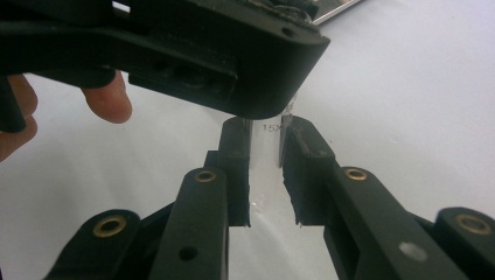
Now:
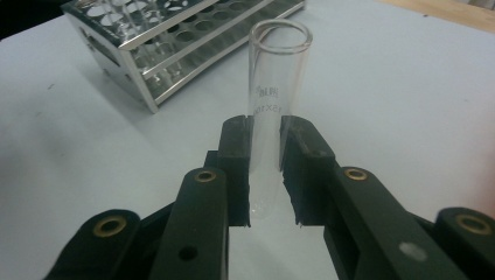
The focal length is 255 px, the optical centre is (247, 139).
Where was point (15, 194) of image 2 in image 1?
[77, 166]
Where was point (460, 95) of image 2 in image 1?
out of view
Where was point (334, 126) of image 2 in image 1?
[431, 125]
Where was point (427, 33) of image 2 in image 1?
out of view
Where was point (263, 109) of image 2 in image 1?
moved
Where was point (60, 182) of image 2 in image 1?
[122, 159]
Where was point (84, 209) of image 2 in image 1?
[150, 191]
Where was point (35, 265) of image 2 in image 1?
hidden
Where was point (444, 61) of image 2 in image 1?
out of view
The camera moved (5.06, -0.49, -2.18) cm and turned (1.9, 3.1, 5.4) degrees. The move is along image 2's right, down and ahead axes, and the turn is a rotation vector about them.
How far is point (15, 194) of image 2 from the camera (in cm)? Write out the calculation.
In image 1: (77, 166)
Lens distortion: small
With the camera's turn undone = (77, 166) rotated by (-1.9, -3.1, -5.4) degrees = (59, 193)
Disparity in x = 59 - 15 = 44 px
Pixels from centre = 59 - 247 = -188 px
Depth = (focal length * move right - pixels from centre * move ahead) / disparity = (255 * 5.06 - (-188) * (-2.18)) / 44 = (1290.3 - 409.84) / 44 = 880.46 / 44 = 20.0 cm
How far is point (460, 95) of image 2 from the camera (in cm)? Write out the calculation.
In image 1: out of view, so can't triangulate
Depth ~ 22.6 cm
